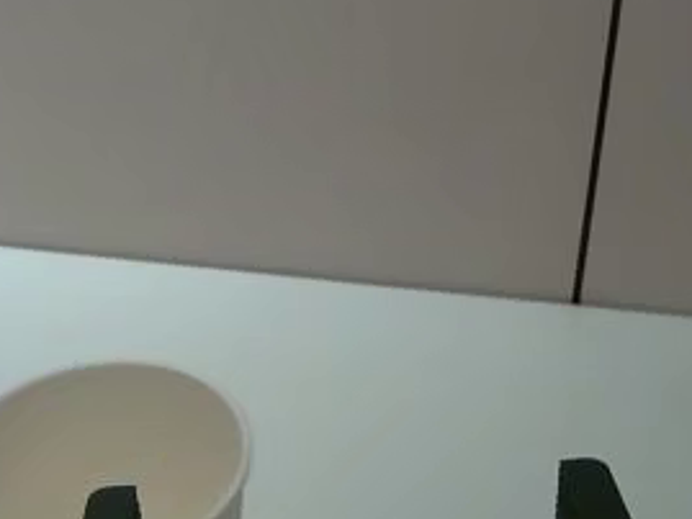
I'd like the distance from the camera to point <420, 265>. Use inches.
Around 24.6 in
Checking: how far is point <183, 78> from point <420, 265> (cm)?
Around 18.2 cm
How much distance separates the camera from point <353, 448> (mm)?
Around 466 mm
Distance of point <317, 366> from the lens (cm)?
Around 50.9 cm
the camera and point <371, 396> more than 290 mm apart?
Yes
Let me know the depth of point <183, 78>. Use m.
Around 0.574 m
